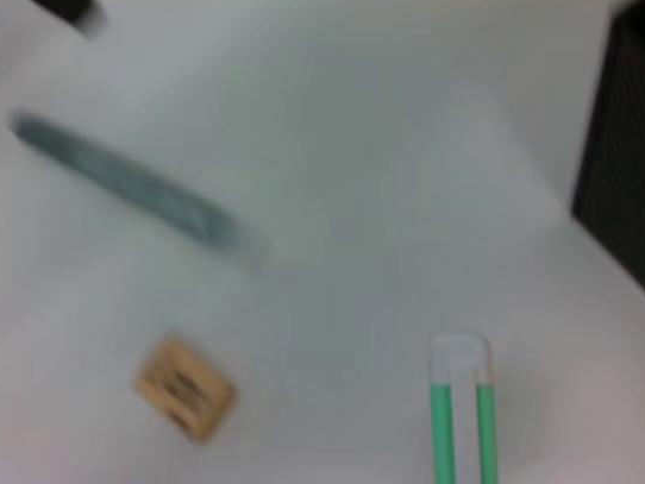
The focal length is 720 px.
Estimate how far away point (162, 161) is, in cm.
30.5
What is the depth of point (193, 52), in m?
0.322
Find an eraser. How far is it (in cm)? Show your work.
Pixel: (185, 390)
Opposite edges: (148, 356), (221, 419)
Size in pixels = sqrt((221 - 148)^2 + (419 - 356)^2) = 96 px
Physical size ≈ 3.5 cm
Distance from the camera = focal length * physical size / size in pixels = 720 * 3.5 / 96 = 26.2 cm
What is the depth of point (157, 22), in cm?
33.4
